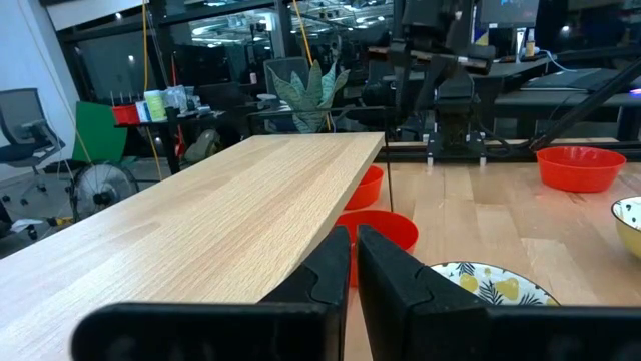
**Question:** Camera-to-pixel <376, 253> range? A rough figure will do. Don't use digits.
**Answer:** Eighty-two millimetres.

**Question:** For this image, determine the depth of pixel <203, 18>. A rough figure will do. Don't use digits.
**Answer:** Three thousand four hundred sixty-two millimetres.

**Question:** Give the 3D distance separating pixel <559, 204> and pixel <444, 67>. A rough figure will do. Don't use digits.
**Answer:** Two hundred ninety-two millimetres.

